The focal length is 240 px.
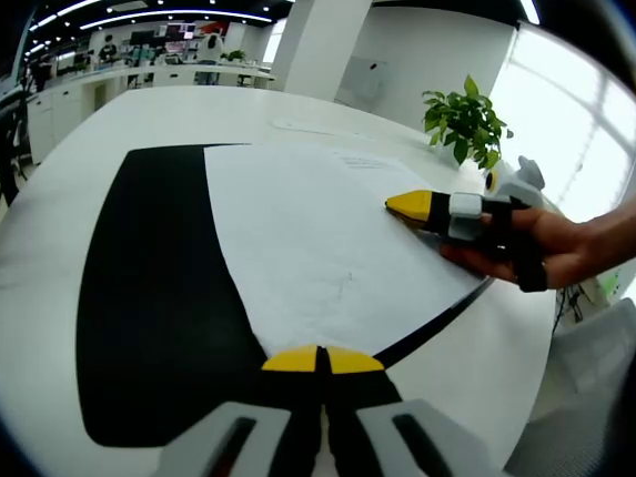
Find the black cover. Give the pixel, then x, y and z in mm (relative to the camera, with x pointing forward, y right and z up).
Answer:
[150,295], at (112, -101, -34)

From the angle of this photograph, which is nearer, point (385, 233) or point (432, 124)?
point (385, 233)

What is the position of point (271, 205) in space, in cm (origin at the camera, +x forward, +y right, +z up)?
(21.0, -4.2, 3.0)

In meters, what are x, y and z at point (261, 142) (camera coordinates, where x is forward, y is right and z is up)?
(0.334, -0.087, 0.148)

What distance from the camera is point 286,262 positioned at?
0.164 metres

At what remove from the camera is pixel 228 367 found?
10.0 cm

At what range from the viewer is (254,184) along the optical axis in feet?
0.753

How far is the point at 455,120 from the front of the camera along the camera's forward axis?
2.243 feet

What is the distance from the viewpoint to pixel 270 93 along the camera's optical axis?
0.781 metres

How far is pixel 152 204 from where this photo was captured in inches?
6.58

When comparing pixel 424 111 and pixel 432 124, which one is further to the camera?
pixel 424 111

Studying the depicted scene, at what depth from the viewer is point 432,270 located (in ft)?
0.649

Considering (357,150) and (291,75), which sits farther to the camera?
(291,75)

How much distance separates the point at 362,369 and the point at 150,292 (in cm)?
12.6

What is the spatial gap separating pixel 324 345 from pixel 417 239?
15.9 cm

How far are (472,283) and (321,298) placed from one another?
164mm

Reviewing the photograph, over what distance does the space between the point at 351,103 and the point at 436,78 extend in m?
1.422

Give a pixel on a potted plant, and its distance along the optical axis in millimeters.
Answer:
[466,123], 664 millimeters

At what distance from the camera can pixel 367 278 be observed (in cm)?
17.1
